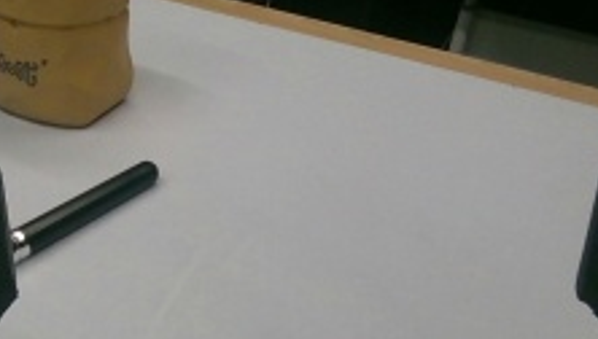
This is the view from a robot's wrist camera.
Point (494, 146) appears at a camera distance of 34.2 centimetres.
Of the two, point (90, 197) and point (119, 41), the one nearest the camera is point (90, 197).
The distance from the camera to point (144, 305) is 21.2 centimetres.
